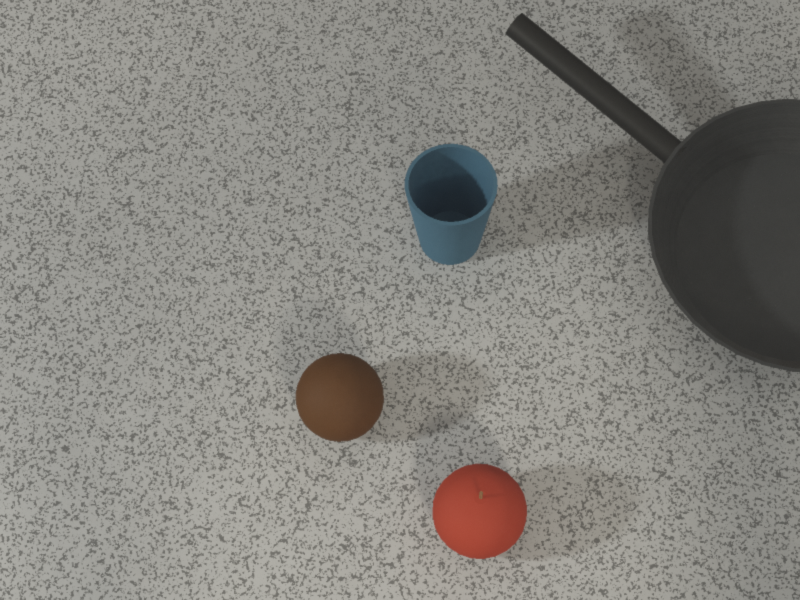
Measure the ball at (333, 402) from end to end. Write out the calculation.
True span: about 6.5 cm
Edges: (308, 428), (370, 366)
Span in the image = sqrt((370 - 308)^2 + (428 - 366)^2) = 88 px
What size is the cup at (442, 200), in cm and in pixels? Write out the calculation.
True span: about 7.0 cm
Edges: (405, 188), (488, 216)
Span in the image = sqrt((488 - 405)^2 + (216 - 188)^2) = 88 px
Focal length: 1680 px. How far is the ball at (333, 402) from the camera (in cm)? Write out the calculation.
Distance = focal length * true span / span in the image = 1680 * 6.5 / 88 = 124.1 cm
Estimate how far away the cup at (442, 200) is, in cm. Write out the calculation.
Distance = focal length * true span / span in the image = 1680 * 7.0 / 88 = 133.6 cm
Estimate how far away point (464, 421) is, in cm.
129.1
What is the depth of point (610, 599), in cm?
123.0
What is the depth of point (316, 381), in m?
1.239
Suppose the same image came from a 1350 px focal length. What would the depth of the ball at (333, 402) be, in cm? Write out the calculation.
Distance = focal length * true span / span in the image = 1350 * 6.5 / 88 = 99.7 cm
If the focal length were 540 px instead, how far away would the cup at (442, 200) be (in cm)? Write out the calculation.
Distance = focal length * true span / span in the image = 540 * 7.0 / 88 = 43.0 cm
